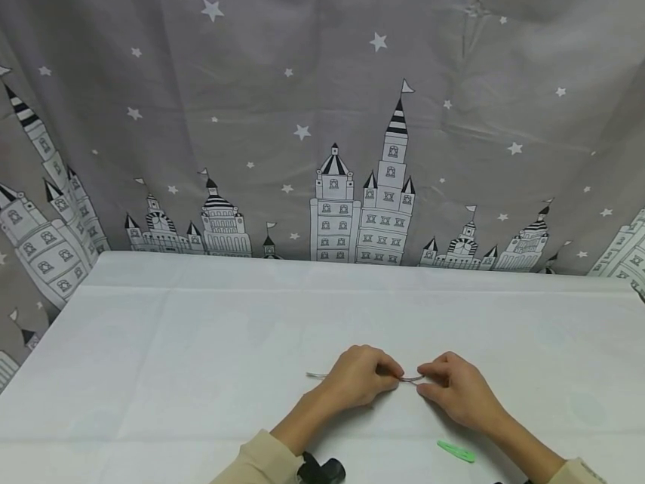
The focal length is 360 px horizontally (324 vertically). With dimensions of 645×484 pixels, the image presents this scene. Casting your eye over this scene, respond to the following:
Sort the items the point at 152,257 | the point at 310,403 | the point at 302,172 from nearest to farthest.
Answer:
the point at 310,403 < the point at 302,172 < the point at 152,257

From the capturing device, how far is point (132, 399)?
495 millimetres

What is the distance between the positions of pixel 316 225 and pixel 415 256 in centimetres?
21.4

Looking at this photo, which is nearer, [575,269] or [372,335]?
[372,335]

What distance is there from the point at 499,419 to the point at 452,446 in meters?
0.09

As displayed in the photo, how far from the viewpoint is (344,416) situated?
478mm

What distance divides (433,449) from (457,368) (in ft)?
0.37

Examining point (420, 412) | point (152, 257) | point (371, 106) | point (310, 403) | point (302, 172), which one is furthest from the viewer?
point (152, 257)

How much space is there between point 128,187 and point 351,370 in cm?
51.9

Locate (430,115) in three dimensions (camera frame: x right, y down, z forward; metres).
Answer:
(0.168, -0.219, 0.553)

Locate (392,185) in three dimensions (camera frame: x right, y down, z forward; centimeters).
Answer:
(12.4, -11.1, 63.7)

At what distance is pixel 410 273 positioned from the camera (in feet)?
2.19

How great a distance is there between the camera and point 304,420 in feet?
1.34

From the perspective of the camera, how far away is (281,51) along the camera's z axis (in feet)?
1.65

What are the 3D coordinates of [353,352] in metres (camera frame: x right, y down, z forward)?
(0.041, 0.161, 0.477)

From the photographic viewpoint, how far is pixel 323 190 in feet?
2.14

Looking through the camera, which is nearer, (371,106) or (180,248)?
(371,106)

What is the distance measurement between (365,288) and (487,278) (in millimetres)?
232

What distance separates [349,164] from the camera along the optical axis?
620mm

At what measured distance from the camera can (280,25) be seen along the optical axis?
48.5 centimetres

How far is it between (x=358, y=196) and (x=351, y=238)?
0.11 m

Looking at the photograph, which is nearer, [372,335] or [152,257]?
[372,335]

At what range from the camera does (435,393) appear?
0.47 metres
